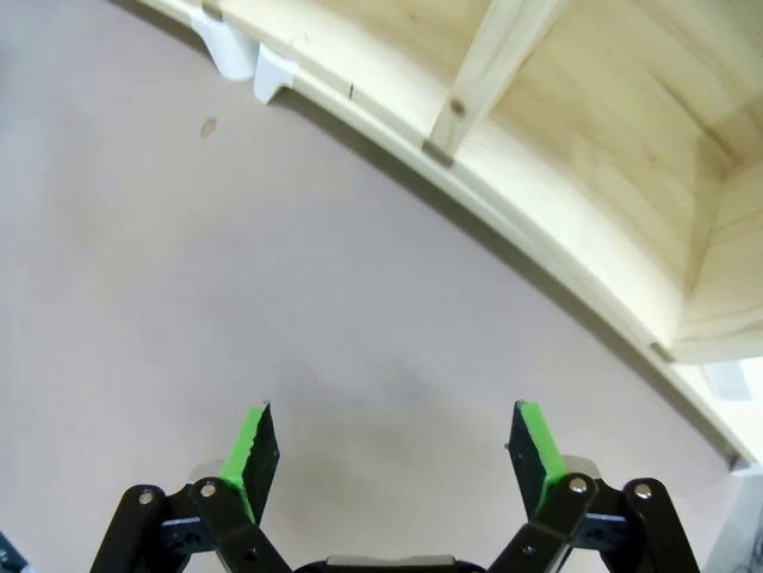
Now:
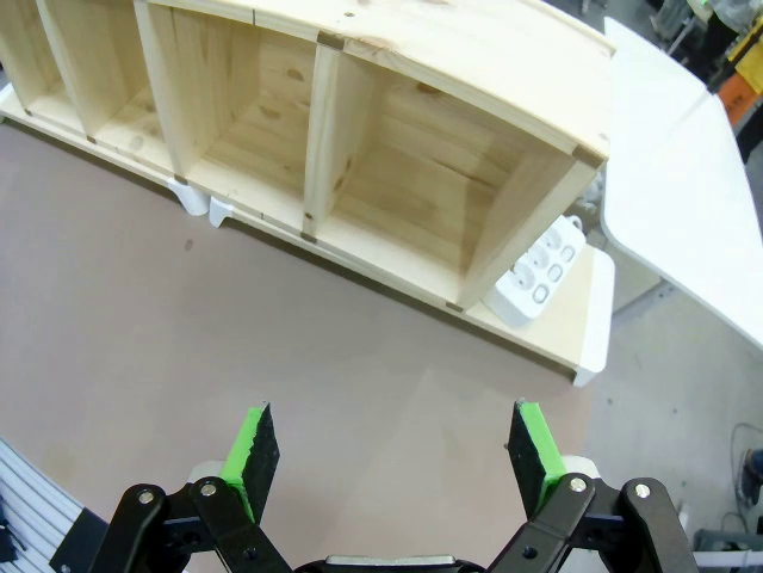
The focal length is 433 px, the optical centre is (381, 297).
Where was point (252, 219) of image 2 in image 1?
[330, 95]
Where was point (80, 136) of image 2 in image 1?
out of view
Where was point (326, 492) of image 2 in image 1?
out of view
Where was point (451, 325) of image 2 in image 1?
[623, 358]
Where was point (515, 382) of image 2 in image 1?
[676, 462]
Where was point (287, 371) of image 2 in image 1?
[342, 396]
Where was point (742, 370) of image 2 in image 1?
out of view
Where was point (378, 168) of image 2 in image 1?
[573, 64]
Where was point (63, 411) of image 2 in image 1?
out of view
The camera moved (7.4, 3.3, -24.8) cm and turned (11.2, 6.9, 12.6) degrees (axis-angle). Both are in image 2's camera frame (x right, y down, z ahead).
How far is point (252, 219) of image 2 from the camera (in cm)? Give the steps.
In image 1: (330, 95)
Lens distortion: too large to triangulate
Depth ≈ 50.7 cm
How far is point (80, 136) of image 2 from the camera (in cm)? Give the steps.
In image 1: out of view, so can't triangulate
Depth ≈ 49.9 cm
